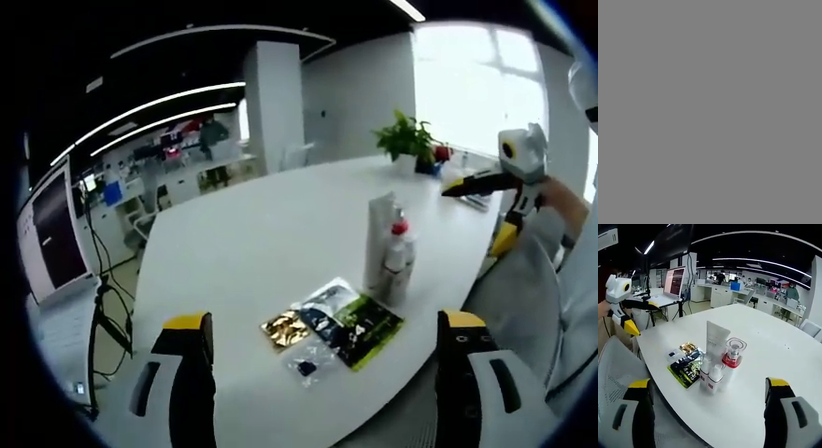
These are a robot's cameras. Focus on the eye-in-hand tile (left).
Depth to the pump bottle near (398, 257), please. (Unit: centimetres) ~26.5 cm
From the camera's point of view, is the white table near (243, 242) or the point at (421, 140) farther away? the point at (421, 140)
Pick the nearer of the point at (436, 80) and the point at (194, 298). the point at (194, 298)
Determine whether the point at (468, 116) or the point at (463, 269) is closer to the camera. the point at (463, 269)
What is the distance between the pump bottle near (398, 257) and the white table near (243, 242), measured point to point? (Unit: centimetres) ~41.6 cm
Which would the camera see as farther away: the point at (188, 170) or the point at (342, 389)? the point at (188, 170)
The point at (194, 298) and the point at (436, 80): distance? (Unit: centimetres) ~278.6 cm
